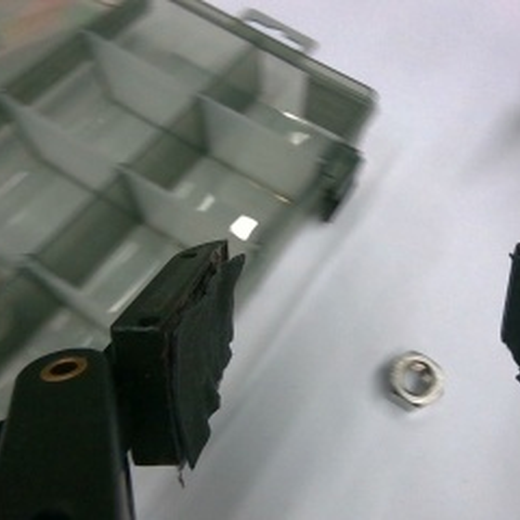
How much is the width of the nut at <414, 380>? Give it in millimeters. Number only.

22

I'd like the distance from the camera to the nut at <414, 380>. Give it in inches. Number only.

7.8

